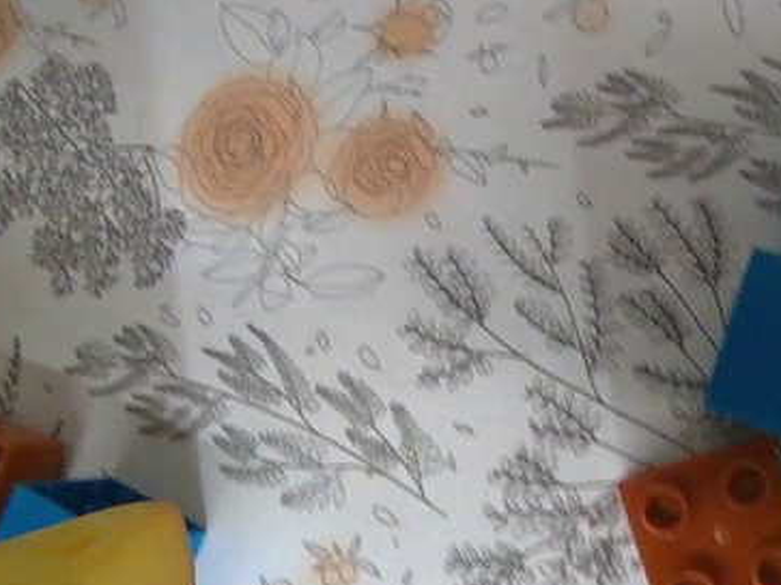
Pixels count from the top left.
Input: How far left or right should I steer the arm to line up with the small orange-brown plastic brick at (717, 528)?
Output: right 41 millimetres
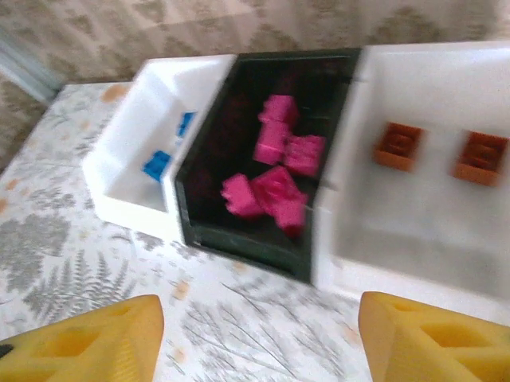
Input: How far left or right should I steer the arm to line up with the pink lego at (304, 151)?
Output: right 43 millimetres
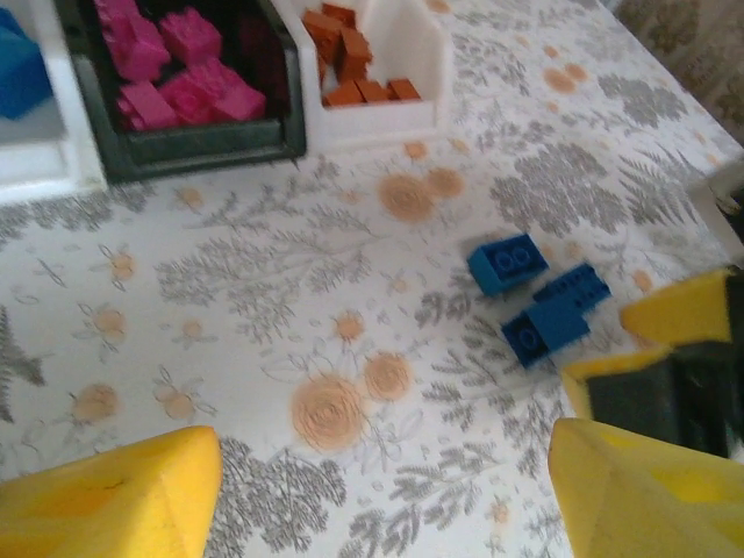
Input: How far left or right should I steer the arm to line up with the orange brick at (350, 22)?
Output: left 26 millimetres
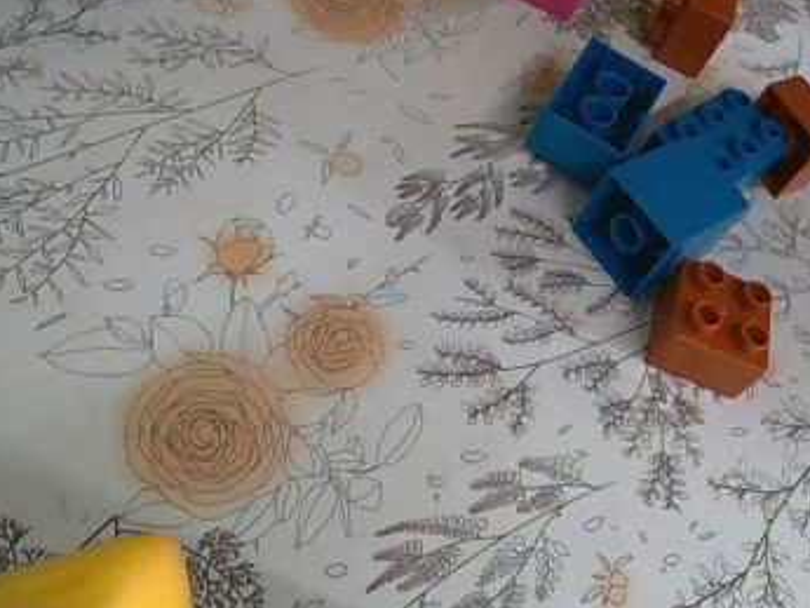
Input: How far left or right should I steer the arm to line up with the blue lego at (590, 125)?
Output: right 32 millimetres
